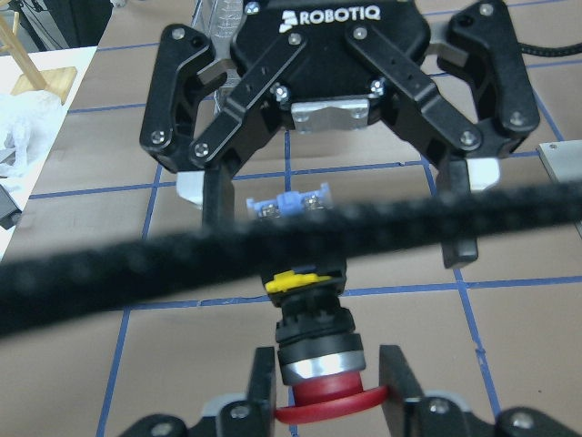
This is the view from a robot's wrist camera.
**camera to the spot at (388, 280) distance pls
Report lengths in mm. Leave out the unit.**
604

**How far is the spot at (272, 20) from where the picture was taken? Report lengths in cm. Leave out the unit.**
17.5

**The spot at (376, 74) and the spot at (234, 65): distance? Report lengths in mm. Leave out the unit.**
63

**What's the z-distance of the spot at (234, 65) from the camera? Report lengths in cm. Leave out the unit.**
18.5

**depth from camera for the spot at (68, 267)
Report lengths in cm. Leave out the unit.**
11.3

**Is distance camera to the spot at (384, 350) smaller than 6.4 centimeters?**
nope

